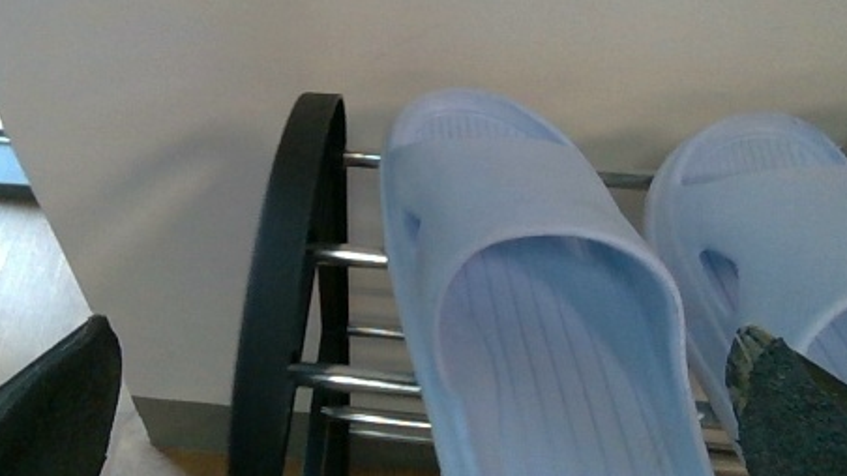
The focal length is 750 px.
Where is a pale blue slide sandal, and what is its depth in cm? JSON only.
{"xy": [540, 308], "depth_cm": 28.5}
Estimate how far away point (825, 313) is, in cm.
24.4
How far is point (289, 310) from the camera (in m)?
0.24
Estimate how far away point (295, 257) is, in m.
0.24
